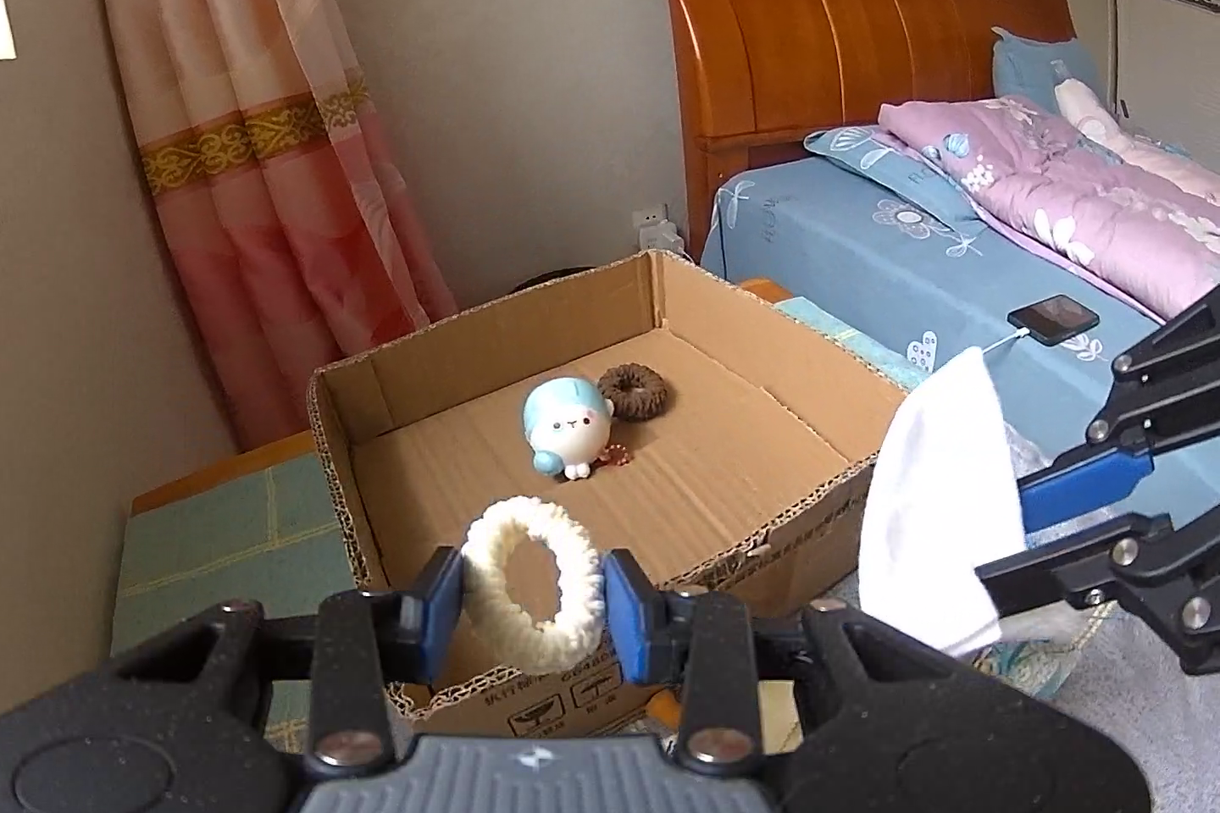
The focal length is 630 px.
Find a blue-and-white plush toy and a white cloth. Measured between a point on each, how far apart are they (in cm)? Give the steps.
Blue-and-white plush toy: pixel (568, 429), depth ≈ 31.7 cm
White cloth: pixel (937, 506), depth ≈ 12.1 cm
Offset across the image ≈ 7.5 cm
Depth offset = 31.7 - 12.1 = 19.6 cm
Total distance = √(offset across the image² + depth offset²) = √(7.5² + 19.6²) = 21.0 cm
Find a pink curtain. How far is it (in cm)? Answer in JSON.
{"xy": [263, 184], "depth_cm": 66.7}
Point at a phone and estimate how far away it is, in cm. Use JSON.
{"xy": [1053, 317], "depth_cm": 58.5}
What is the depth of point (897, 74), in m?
1.11
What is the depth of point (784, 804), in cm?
4.6
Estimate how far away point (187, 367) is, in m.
0.66
